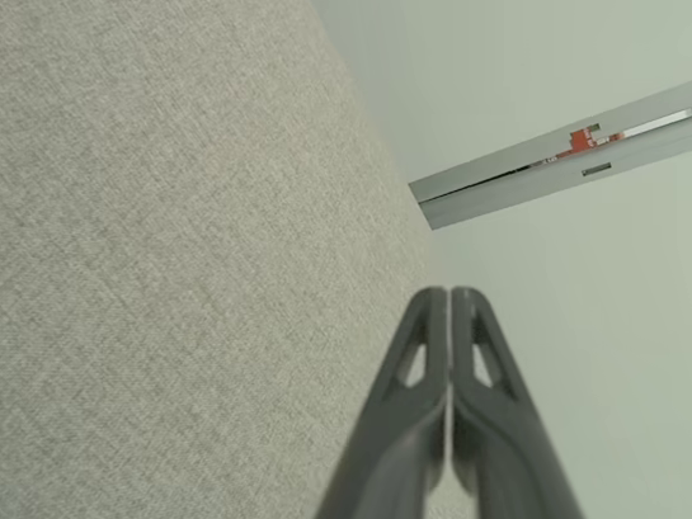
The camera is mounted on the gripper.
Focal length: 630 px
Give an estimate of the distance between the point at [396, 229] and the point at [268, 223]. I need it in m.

0.142

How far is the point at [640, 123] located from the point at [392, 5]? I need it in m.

0.311

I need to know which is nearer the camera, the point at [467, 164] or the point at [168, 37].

point at [168, 37]

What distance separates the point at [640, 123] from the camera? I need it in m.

0.672

